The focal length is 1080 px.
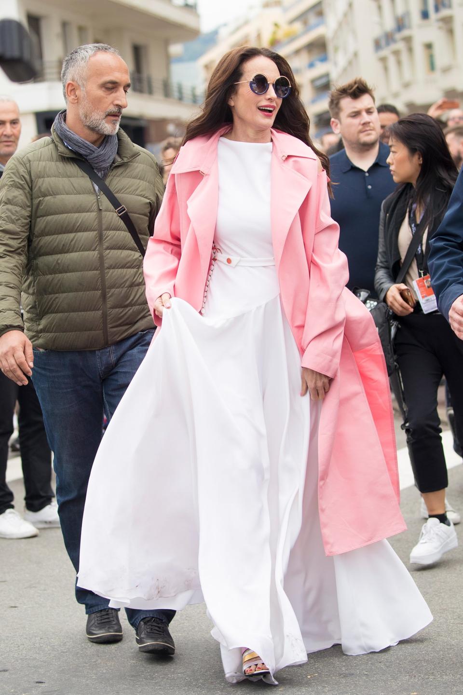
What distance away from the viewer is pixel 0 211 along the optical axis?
14.9ft

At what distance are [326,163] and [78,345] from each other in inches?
51.6

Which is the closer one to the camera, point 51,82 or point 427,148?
point 427,148

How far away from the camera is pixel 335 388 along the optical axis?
4.15m

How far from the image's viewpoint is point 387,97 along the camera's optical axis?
203 ft

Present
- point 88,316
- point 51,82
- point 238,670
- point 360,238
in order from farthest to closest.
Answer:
point 51,82 → point 360,238 → point 88,316 → point 238,670

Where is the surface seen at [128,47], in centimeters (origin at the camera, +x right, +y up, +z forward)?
(-377, 1099, 3947)

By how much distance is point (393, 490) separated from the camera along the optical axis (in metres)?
4.19

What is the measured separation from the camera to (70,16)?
3566cm

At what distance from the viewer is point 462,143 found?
9688 mm

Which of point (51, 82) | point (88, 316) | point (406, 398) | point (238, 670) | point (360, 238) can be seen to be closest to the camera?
point (238, 670)

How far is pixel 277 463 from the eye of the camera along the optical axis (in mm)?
4129

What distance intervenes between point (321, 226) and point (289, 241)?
184mm

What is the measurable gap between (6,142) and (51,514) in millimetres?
2499

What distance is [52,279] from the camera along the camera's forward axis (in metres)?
4.66

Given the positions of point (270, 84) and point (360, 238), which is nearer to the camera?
point (270, 84)

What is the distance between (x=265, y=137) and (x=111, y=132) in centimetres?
72

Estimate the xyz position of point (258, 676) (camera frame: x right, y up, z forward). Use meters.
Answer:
(0.09, -1.15, 3.77)

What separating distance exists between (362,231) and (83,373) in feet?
9.44

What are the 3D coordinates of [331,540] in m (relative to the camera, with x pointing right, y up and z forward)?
(0.37, -0.72, 4.04)

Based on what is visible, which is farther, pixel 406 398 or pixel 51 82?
pixel 51 82

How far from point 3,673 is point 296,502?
133 centimetres

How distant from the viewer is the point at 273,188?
13.7ft
